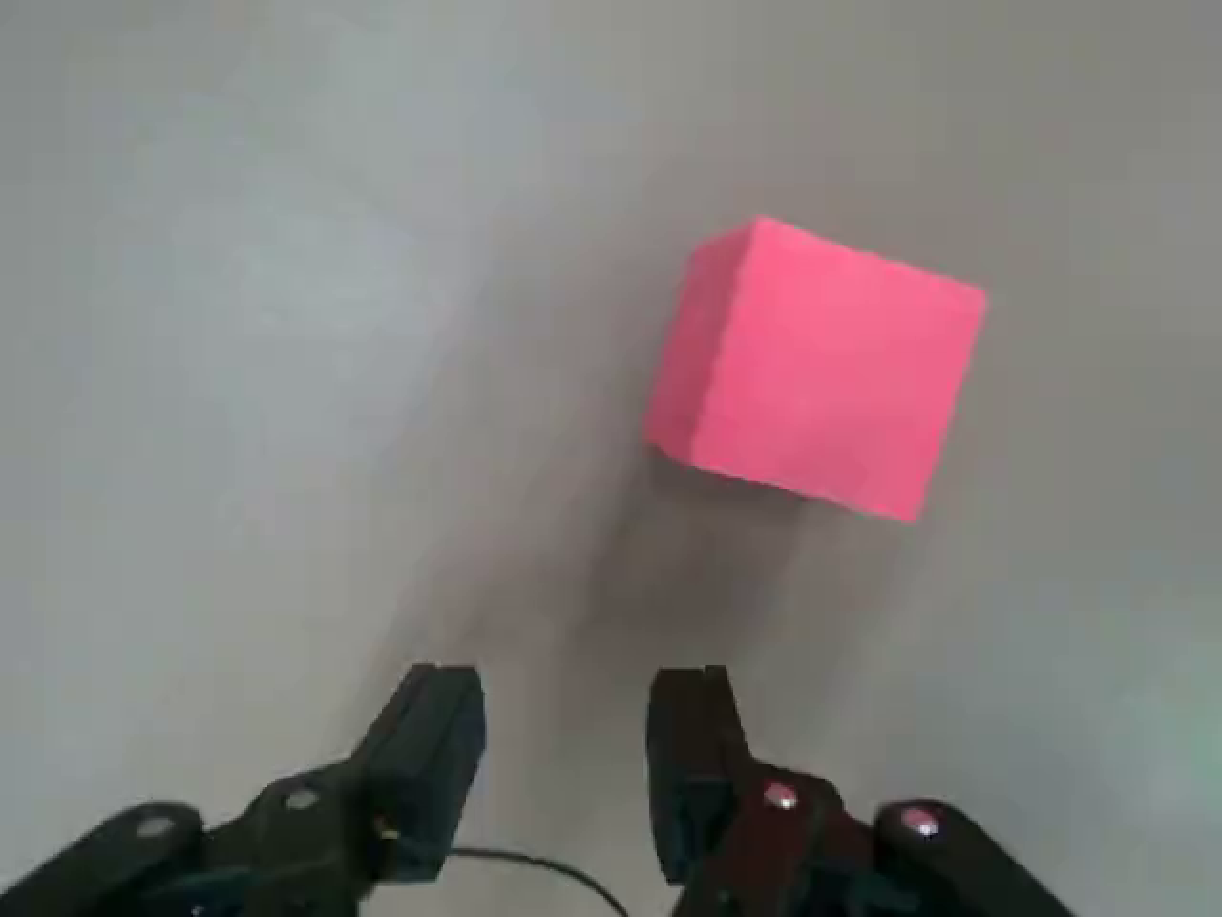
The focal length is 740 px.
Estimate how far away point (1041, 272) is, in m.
0.243
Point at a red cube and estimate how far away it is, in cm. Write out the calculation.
Position in the image: (816, 369)
Endpoints: (775, 487), (848, 248)
Span in the image = √((848 − 775)² + (487 − 248)²) = 250 px
Real span ≈ 5.8 cm
Depth = focal length × real span / span in the image = 740 × 5.8 / 250 = 17.2 cm
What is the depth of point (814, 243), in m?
0.168
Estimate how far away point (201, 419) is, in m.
0.213
